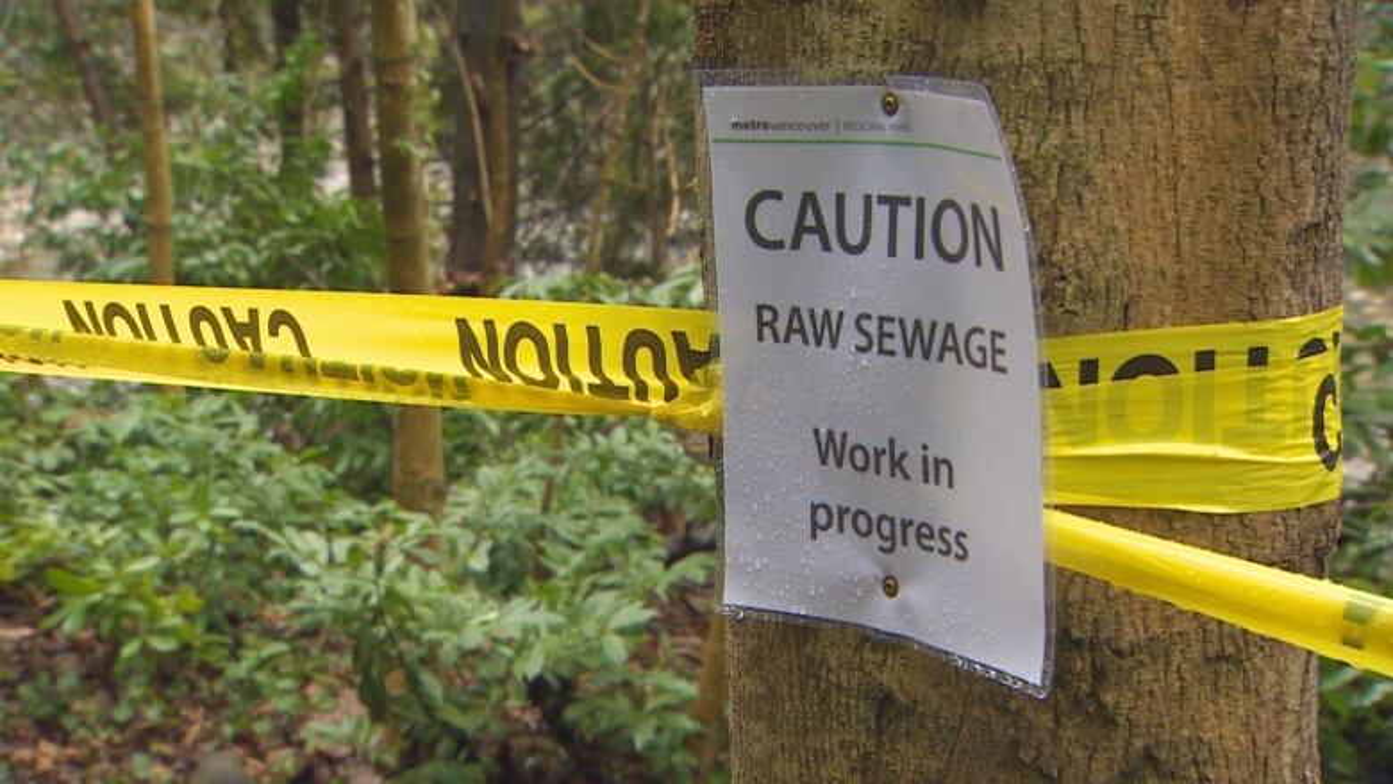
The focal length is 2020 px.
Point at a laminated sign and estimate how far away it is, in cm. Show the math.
Position in the image: (881, 368)
Edge pixels: (838, 90), (929, 647)
Size in pixels = sqrt((929 - 838)^2 + (647 - 90)^2) = 564 px
True size: about 28.0 cm
Distance = focal length * true size / size in pixels = 2020 * 28.0 / 564 = 100.3 cm
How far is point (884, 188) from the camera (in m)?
0.98
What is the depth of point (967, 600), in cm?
100.5
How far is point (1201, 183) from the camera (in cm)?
96.5
